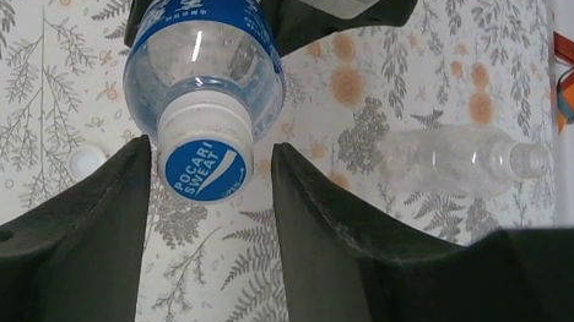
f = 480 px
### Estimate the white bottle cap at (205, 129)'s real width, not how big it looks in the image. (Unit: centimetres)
2.8

